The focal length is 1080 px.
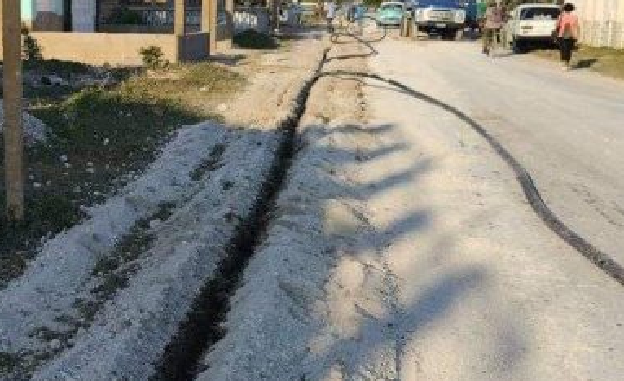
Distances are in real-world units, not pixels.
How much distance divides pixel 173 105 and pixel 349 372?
11.9m

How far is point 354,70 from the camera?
2692 centimetres

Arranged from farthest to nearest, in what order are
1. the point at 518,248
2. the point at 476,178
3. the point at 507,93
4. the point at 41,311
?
1. the point at 507,93
2. the point at 476,178
3. the point at 518,248
4. the point at 41,311

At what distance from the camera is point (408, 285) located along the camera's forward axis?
743 centimetres

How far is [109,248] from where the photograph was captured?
8.04 metres

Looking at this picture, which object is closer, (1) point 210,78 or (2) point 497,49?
(1) point 210,78

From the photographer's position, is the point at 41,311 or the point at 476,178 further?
the point at 476,178

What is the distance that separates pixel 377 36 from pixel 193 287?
46.0 m

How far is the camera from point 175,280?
6.85m

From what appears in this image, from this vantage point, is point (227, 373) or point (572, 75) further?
point (572, 75)

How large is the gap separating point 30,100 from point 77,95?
2.40ft

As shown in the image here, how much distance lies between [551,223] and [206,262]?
132 inches

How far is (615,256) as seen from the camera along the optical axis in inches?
331

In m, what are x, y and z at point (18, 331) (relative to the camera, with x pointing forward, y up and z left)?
(6.04, -0.81, 1.68)

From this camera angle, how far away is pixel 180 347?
6.04 m

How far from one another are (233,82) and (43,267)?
15.4 m

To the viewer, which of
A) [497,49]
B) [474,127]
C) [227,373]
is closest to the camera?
[227,373]

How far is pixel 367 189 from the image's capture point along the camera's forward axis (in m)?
10.9

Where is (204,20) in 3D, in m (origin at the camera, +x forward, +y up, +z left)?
(32.29, 5.10, 3.22)

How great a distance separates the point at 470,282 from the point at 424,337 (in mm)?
1321

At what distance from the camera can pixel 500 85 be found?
936 inches

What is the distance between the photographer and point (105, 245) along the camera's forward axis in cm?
804

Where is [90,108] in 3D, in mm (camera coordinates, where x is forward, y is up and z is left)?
(15119, 1171, 3138)
